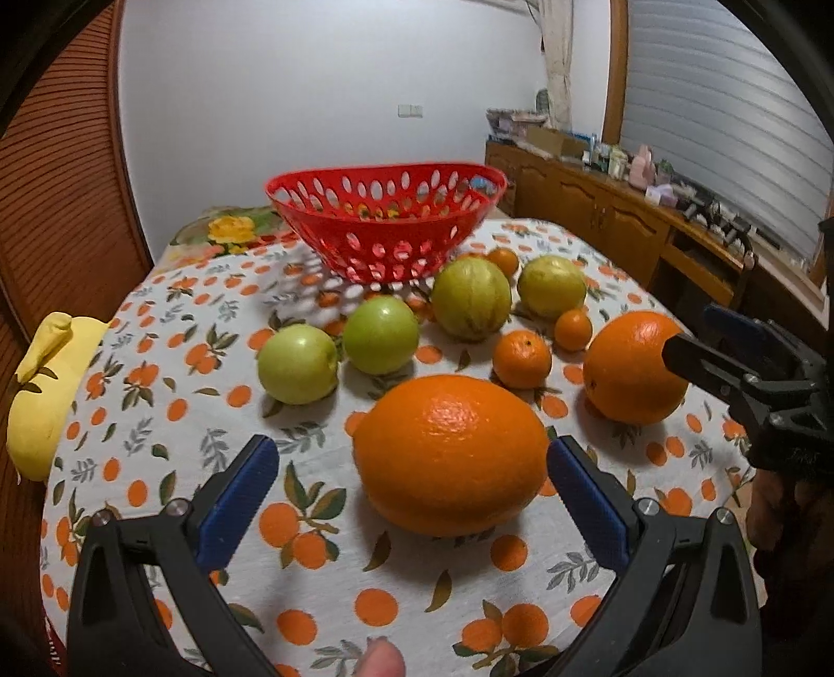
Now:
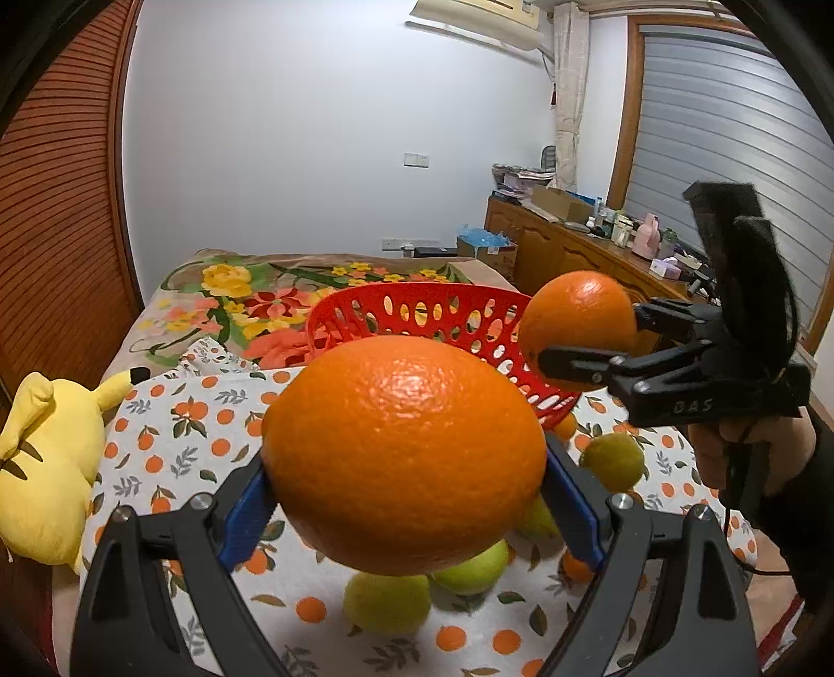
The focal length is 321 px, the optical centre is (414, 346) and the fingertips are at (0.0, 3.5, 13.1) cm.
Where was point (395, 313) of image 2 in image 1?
[353, 190]
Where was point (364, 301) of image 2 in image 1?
[324, 180]
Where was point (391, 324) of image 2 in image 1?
[349, 199]
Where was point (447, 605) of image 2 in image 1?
[364, 394]
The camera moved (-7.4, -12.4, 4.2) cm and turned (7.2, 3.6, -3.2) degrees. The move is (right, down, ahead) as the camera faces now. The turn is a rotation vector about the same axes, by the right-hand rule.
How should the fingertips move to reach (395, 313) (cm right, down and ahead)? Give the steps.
Match in image 1: (353, 190)
Lens distortion: too large to triangulate
Estimated depth ≈ 35.9 cm
Right of the camera = (x - centre x) × depth / focal length = (395 - 414) × 35.9 / 321 = -2.1 cm
Down from the camera = (y - centre y) × depth / focal length = (313 - 346) × 35.9 / 321 = -3.7 cm
From the fingertips = (right, down, depth) - fingertips = (-2.1, -3.7, 35.9) - (0.0, 3.5, 13.1) = (-2.1, -7.2, 22.8) cm
Between the fingers? no
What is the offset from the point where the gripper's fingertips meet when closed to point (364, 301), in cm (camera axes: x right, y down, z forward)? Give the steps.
Match in image 1: (324, 180)
Lens distortion: too large to triangulate
Estimated depth ≈ 33.3 cm
Right of the camera = (x - centre x) × depth / focal length = (364 - 414) × 33.3 / 321 = -5.2 cm
Down from the camera = (y - centre y) × depth / focal length = (301 - 346) × 33.3 / 321 = -4.7 cm
From the fingertips = (right, down, depth) - fingertips = (-5.2, -4.7, 33.3) - (0.0, 3.5, 13.1) = (-5.2, -8.2, 20.2) cm
Between the fingers? no
